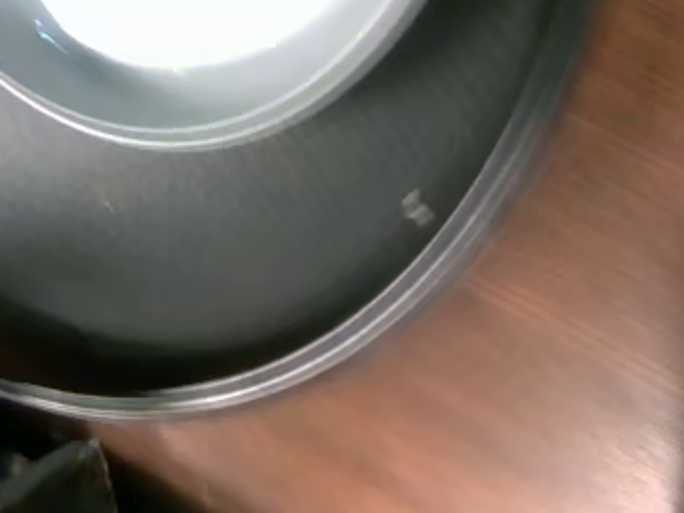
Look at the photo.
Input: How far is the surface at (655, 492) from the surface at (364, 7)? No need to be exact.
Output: Approx. 0.16 metres
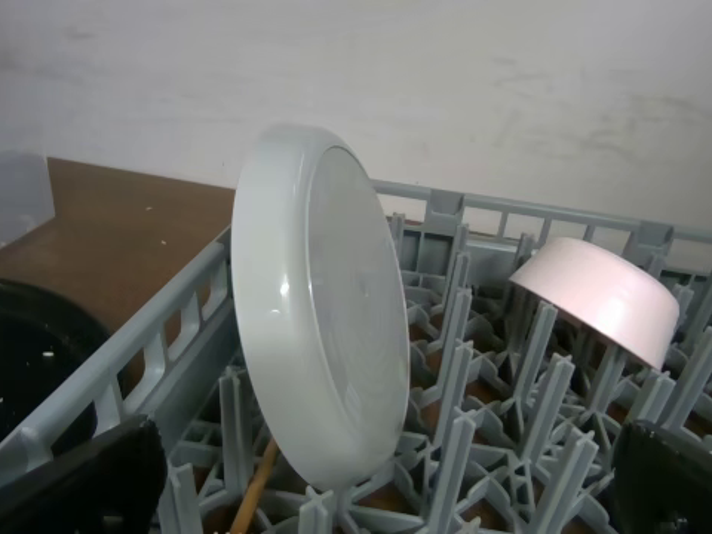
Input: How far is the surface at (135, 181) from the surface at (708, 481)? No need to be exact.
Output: Approx. 0.71 metres
